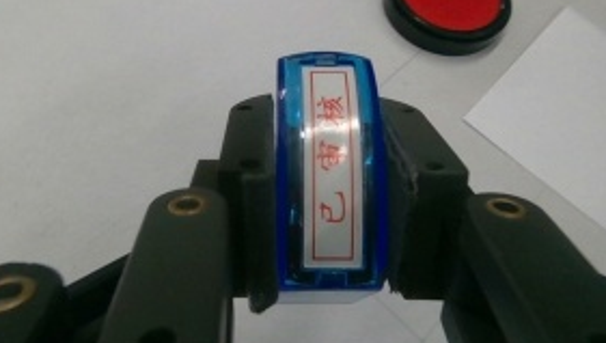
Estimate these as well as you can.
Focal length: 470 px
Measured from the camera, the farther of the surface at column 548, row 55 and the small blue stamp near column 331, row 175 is the surface at column 548, row 55.
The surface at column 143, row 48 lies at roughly 0.237 m from the camera.
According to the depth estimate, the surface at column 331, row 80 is 0.108 m from the camera.
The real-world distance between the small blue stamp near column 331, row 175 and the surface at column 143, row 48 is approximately 0.174 m.
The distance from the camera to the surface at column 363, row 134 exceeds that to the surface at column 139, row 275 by 0.039 m.
